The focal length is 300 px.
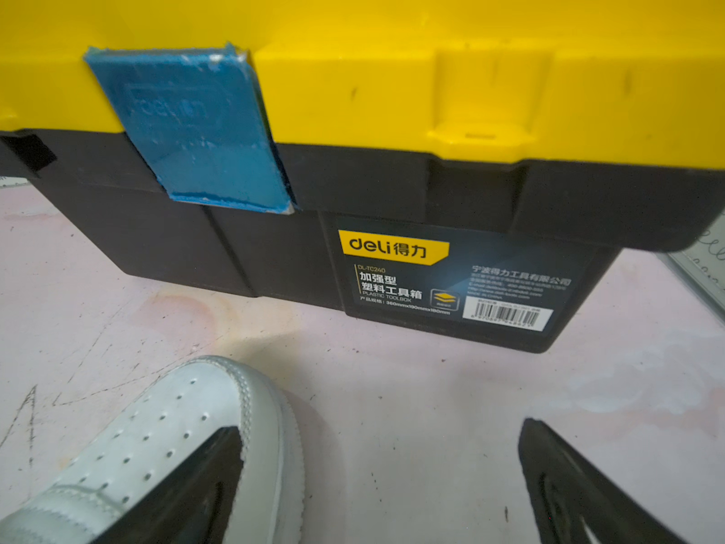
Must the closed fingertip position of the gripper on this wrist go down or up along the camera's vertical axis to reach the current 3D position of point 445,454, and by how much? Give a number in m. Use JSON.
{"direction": "down", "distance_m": 0.039}

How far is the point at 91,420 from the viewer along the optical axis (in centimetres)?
19.3

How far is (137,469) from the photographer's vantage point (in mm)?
114

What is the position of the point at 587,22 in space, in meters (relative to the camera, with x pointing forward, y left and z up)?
(0.069, -0.054, 0.056)

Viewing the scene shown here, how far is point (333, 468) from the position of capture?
16.0 centimetres

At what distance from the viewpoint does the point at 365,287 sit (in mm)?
179

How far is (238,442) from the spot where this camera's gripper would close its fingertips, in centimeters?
4.4

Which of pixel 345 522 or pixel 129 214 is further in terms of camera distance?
pixel 129 214

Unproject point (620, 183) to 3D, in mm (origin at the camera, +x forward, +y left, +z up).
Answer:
(83, -74, 24)

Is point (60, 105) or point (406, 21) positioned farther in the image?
point (60, 105)

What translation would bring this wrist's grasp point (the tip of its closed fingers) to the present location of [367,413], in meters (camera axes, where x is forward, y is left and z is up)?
(0.079, 0.002, -0.026)

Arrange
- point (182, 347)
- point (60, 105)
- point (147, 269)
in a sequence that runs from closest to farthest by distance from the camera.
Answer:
point (60, 105), point (182, 347), point (147, 269)

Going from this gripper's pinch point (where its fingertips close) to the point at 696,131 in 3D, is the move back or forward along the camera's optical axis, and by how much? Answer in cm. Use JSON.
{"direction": "back", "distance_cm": 2.6}

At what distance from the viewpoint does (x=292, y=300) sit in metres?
0.227

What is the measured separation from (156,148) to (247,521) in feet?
0.461

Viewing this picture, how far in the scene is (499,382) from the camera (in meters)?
0.177

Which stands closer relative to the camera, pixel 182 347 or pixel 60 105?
pixel 60 105

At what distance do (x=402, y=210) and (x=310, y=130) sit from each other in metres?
0.042

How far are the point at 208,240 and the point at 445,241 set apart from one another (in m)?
0.141

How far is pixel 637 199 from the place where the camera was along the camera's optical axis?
8.5 centimetres

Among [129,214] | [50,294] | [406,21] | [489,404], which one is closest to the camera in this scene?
[406,21]

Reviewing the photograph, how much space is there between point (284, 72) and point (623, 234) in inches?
4.61

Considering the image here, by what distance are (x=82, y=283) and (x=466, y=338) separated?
0.316 m

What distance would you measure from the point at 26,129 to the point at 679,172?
0.248 meters

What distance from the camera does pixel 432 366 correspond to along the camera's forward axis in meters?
0.188

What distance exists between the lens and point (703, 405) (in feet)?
0.508

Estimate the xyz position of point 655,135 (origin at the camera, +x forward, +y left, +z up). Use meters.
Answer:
(0.073, -0.075, 0.032)
